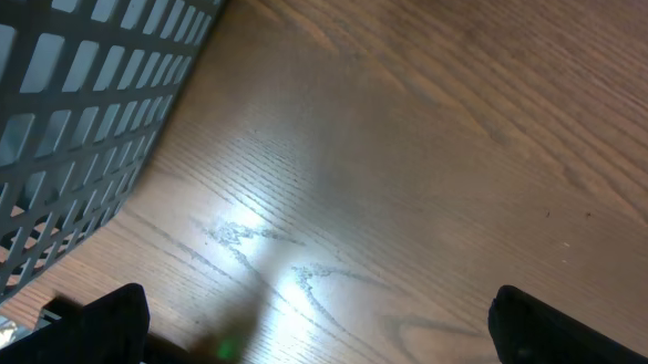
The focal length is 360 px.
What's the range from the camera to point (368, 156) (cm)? 35.7 cm
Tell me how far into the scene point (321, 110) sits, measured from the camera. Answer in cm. 34.8 cm
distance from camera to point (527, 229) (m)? 0.366 m
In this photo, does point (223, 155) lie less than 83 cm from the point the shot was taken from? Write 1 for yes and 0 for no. 1
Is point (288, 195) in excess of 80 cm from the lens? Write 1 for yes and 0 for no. 0
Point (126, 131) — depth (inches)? 10.0 in
